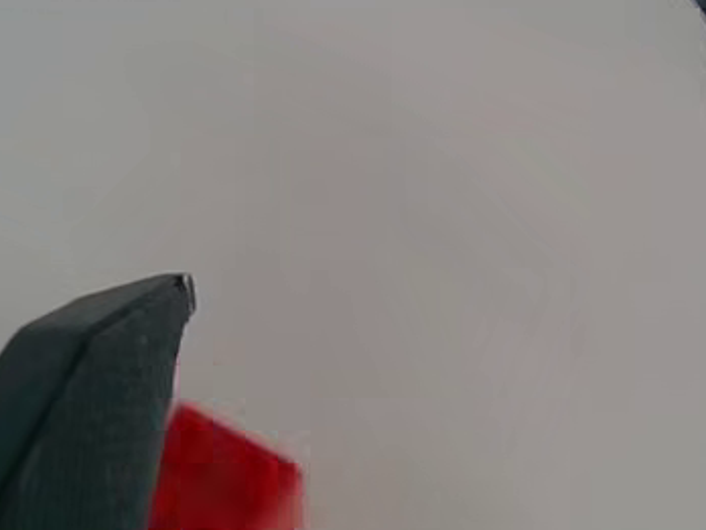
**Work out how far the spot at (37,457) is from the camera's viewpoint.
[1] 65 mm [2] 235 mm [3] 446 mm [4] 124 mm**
[1]

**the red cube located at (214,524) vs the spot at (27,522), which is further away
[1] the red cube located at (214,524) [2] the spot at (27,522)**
[1]

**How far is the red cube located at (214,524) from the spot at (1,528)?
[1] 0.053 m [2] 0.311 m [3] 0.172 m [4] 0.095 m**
[4]

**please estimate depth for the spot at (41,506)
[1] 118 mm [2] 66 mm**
[2]

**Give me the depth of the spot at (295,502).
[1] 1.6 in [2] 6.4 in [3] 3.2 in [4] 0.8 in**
[2]

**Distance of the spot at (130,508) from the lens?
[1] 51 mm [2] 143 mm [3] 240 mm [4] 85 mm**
[4]

